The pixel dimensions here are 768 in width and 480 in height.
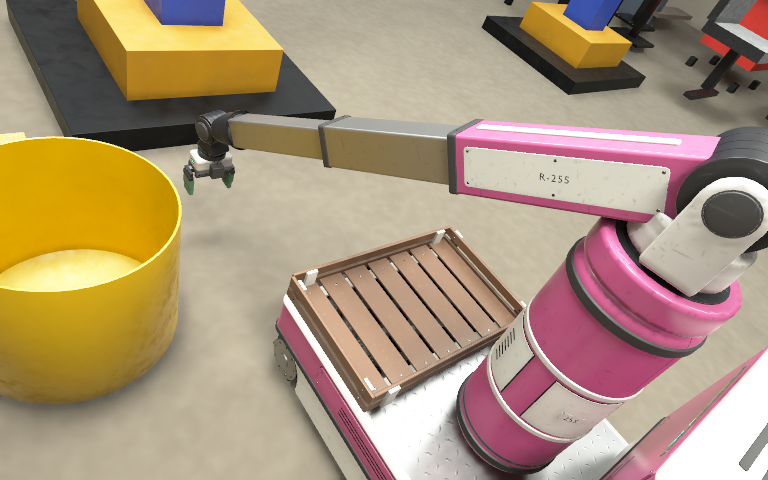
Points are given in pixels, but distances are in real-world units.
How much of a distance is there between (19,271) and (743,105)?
5234 millimetres

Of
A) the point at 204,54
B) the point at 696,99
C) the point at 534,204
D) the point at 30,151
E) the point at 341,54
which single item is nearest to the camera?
the point at 534,204

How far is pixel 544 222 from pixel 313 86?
1.121 m

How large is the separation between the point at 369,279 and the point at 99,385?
2.033 ft

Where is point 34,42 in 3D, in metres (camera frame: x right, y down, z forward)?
(-1.197, -0.676, 1.783)

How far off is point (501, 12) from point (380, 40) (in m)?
1.623

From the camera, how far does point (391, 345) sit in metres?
1.142

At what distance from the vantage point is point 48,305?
872mm

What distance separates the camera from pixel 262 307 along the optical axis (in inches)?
56.23

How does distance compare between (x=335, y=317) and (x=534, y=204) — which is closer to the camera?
(x=534, y=204)

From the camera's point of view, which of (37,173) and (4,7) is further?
(4,7)

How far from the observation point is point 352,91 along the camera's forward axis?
8.012 feet

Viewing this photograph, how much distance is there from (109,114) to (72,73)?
0.244 meters

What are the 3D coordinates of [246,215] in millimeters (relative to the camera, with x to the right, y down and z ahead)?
(-437, -78, 1655)

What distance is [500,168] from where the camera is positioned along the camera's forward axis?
801 mm

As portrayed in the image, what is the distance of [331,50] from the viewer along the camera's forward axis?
8.774 ft

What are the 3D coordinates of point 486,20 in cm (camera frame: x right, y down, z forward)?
(71.7, -153.5, 364.2)

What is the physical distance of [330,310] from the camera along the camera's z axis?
1.156 metres

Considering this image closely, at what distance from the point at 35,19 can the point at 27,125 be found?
0.527m

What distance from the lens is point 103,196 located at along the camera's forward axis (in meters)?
1.237

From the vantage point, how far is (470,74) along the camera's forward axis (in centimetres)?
303.4

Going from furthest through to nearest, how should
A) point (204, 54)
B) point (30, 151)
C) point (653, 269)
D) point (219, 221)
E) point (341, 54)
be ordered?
point (341, 54) → point (204, 54) → point (219, 221) → point (30, 151) → point (653, 269)
